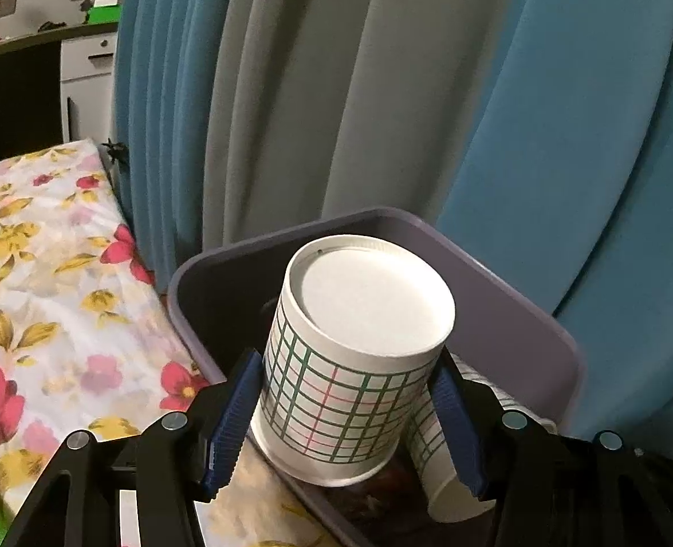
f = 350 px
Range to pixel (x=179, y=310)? 17.1 cm.
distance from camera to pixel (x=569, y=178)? 20.5 cm.
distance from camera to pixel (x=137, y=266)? 24.2 cm.
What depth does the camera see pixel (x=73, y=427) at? 13.8 cm.
